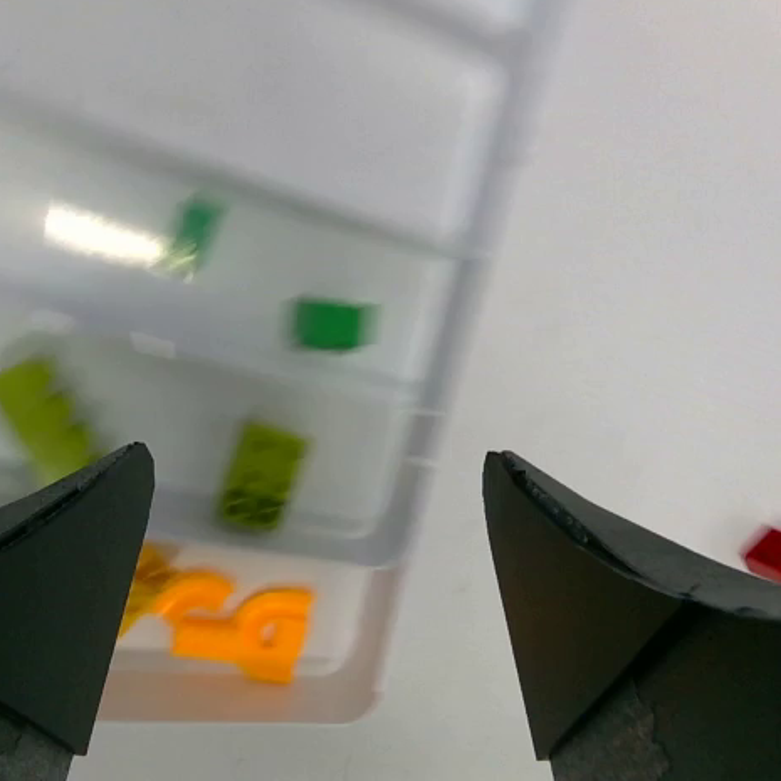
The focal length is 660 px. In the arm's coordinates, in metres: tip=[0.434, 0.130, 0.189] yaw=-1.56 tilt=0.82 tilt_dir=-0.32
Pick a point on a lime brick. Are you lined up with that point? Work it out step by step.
Lime brick: at (262, 472)
Going straight down, the gripper lands at: (211, 378)
Error right in the image ≈ 0.021 m
Error up in the image ≈ -0.043 m
Image right, in the arm's axes = (cos(yaw), sin(yaw)) = (cos(-1.56), sin(-1.56)) = (0.011, -1.000)
Image up, in the arm's axes = (-sin(yaw), cos(yaw)) = (1.000, 0.011)
Move = error right · image right + error up · image up = 0.021 · (0.011, -1.000) + (-0.043) · (1.000, 0.011) = (-0.043, -0.021) m
Target = tip + move = (0.434, 0.130) + (-0.043, -0.021) = (0.391, 0.109) m
Distance to move = √((-0.043)² + (-0.021)²) = 0.048 m
Lined up (within 0.02 m)? 0.048 ≥ 0.02, so no
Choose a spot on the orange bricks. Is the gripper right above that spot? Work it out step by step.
Orange bricks: at (235, 620)
Going straight down, the gripper lands at: (211, 378)
Error right in the image ≈ 0.010 m
Error up in the image ≈ -0.123 m
Image right, in the arm's axes = (cos(yaw), sin(yaw)) = (cos(-1.56), sin(-1.56)) = (0.011, -1.000)
Image up, in the arm's axes = (-sin(yaw), cos(yaw)) = (1.000, 0.011)
Move = error right · image right + error up · image up = 0.010 · (0.011, -1.000) + (-0.123) · (1.000, 0.011) = (-0.123, -0.011) m
Target = tip + move = (0.434, 0.130) + (-0.123, -0.011) = (0.311, 0.119) m
Distance to move = √((-0.123)² + (-0.011)²) = 0.123 m
Lined up (within 0.02 m)? 0.123 ≥ 0.02, so no
